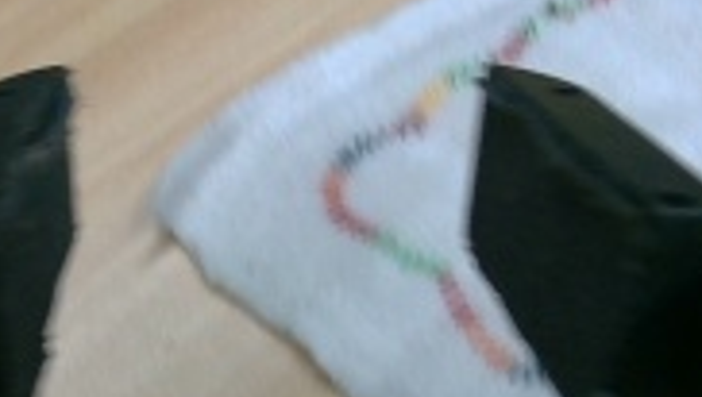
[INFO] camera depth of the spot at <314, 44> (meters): 0.21
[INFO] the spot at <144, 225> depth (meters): 0.18
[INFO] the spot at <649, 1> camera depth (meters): 0.21
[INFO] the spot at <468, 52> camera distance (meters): 0.21
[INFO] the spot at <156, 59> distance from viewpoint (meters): 0.20
